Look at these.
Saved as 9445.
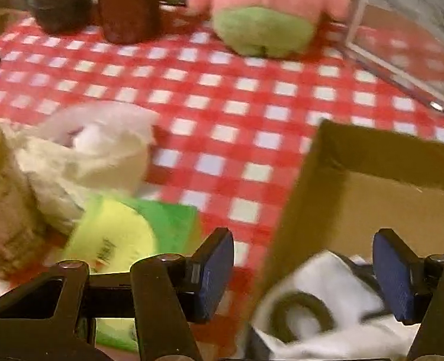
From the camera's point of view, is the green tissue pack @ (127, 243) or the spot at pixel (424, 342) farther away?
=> the green tissue pack @ (127, 243)
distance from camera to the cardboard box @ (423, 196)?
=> That's 43.7 cm.
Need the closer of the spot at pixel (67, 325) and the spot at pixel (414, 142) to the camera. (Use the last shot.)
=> The closer one is the spot at pixel (67, 325).
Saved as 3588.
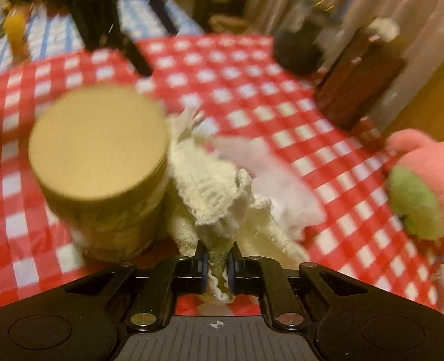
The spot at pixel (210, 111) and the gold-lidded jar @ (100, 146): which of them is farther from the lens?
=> The spot at pixel (210, 111), I'd say.
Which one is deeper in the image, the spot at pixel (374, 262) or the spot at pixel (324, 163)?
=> The spot at pixel (324, 163) is more distant.
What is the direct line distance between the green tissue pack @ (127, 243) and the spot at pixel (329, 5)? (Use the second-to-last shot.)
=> Around 47.3 cm, point to point.
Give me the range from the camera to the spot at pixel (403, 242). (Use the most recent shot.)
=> Its depth is about 32.8 cm.
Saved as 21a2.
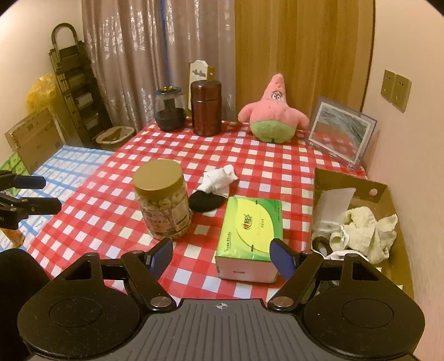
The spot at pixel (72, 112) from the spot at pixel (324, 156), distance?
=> Around 230.1 cm.
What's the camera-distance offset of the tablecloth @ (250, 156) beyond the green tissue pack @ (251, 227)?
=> Around 31.5 cm, I think.
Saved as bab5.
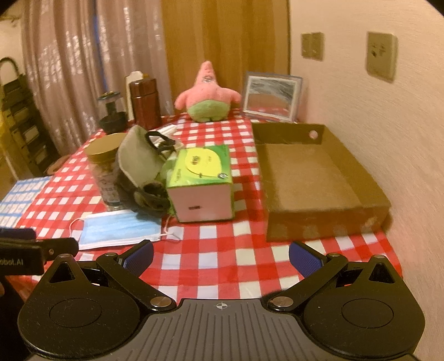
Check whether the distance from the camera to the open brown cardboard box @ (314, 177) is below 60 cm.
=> yes
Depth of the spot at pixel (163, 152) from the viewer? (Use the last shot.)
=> Maybe 42.1 cm.
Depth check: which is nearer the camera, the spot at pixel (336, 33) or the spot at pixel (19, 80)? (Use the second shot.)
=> The spot at pixel (19, 80) is in front.
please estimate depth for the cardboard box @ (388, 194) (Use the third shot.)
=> That's 38.7 cm.
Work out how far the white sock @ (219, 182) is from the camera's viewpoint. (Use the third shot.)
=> Looks like 46.7 cm.
